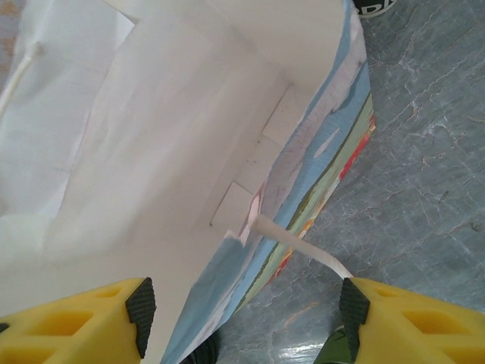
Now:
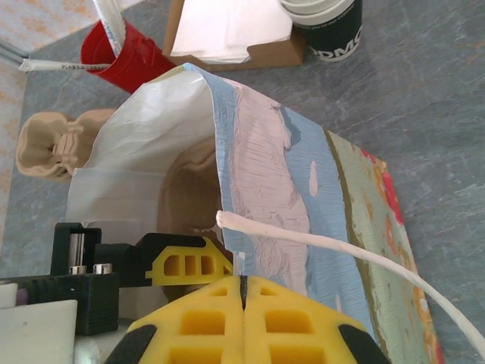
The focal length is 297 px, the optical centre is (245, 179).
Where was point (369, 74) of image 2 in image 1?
[430, 17]
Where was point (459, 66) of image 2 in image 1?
out of view
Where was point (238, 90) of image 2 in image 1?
moved
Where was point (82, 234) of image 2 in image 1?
moved
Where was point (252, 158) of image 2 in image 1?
moved
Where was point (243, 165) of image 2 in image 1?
moved
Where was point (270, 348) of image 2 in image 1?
on the gripper
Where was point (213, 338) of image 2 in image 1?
on the gripper
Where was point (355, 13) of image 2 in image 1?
out of view
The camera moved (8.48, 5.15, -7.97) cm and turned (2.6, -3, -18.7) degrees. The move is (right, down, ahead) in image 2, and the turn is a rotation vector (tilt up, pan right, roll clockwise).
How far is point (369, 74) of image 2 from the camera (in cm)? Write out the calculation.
Same point in image 1: (430, 17)
Lens distortion: small
Without the rotation = (430, 17) rotated by (-2.6, 3, 18.7) degrees = (490, 99)
Parallax in x = 490 − 369 = 121 px
Pixels from centre = 490 − 245 = 245 px
Depth = (focal length × move right − pixels from centre × move ahead) / parallax = (297 × 8.48 − 245 × (-7.97)) / 121 = (2518.56 − (-1952.65)) / 121 = 4471.21 / 121 = 37.0 cm
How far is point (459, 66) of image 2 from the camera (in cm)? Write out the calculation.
Same point in image 1: out of view, so can't triangulate
Depth by eye ≈ 32.2 cm
